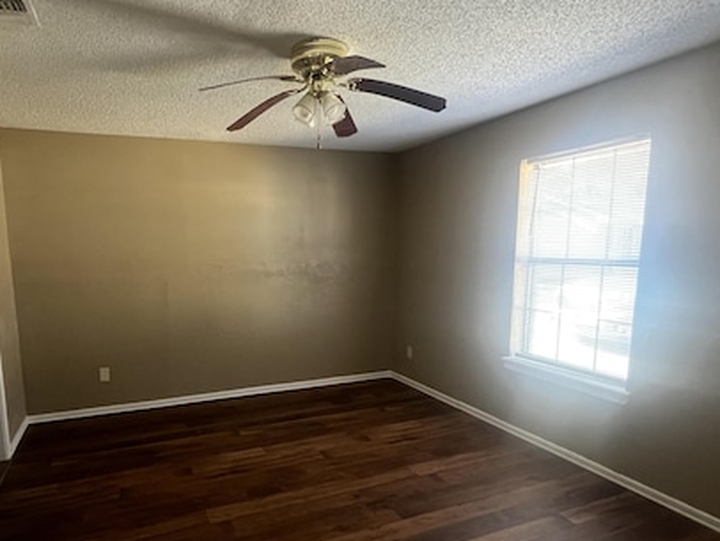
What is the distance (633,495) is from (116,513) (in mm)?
2893

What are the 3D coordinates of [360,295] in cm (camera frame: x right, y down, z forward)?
(-4, 28, 466)

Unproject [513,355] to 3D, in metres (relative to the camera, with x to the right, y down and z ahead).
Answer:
(1.14, 0.68, 3.59)

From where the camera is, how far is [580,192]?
316 cm

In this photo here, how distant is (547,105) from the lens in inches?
128

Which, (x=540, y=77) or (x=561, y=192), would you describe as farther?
(x=561, y=192)

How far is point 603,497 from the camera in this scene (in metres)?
2.63

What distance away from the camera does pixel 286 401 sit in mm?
3942

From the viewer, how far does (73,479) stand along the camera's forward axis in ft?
7.73

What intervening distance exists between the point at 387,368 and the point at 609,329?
2.40 metres

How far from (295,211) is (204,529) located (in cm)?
290

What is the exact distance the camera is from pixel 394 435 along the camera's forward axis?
332cm

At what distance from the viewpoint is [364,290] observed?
4.68m

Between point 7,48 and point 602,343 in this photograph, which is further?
point 602,343

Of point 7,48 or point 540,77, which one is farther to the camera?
point 540,77

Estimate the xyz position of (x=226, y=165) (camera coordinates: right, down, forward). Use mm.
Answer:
(-1223, -921, 3872)

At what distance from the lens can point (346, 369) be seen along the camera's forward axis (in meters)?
4.62

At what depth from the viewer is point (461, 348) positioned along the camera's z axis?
4.00 meters

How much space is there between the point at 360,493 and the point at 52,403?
2.66 meters

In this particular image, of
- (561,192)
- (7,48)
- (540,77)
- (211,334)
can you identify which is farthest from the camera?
(211,334)

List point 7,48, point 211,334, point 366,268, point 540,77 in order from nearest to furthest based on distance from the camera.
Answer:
point 7,48 < point 540,77 < point 211,334 < point 366,268

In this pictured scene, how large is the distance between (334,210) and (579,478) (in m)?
2.94

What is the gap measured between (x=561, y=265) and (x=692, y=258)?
0.79 metres
